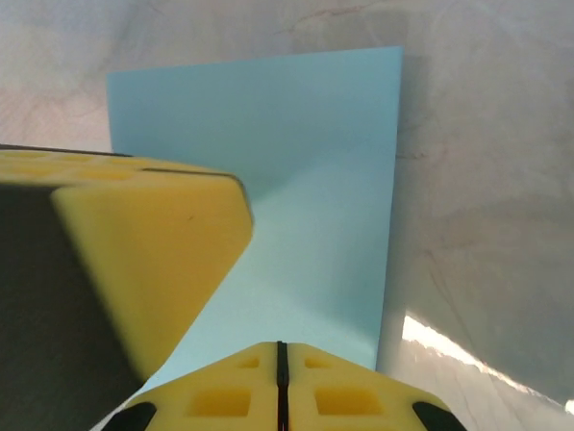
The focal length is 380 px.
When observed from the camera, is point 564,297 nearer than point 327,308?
Yes

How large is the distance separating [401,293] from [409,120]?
4.5 centimetres

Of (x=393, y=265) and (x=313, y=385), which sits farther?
(x=393, y=265)

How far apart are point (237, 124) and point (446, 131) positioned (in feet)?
0.21

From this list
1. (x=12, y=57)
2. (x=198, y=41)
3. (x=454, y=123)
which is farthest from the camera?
(x=12, y=57)

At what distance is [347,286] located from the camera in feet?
0.36

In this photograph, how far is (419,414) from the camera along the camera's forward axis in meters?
0.06

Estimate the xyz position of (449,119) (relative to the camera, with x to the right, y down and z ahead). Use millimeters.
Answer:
(36, -21, 85)

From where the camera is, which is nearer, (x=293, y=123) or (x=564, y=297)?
(x=564, y=297)

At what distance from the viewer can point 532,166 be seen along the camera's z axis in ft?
0.25

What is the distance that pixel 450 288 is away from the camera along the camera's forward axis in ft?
0.30

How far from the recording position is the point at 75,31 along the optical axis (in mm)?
187

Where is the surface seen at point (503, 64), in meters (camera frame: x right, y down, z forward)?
(0.043, -0.030, 0.076)

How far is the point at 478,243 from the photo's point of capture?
0.09 meters

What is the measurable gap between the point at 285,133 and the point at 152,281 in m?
0.06

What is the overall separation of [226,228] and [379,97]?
0.05 meters

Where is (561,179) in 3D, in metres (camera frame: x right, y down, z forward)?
(0.053, -0.007, 0.074)

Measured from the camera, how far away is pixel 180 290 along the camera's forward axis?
66mm

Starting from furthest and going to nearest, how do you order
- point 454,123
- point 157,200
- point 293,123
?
point 293,123
point 454,123
point 157,200

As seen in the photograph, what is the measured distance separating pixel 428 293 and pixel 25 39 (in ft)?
0.90

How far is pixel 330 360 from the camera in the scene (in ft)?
0.26

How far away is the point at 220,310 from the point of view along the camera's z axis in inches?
6.03

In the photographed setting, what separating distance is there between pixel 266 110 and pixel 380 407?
0.274 ft
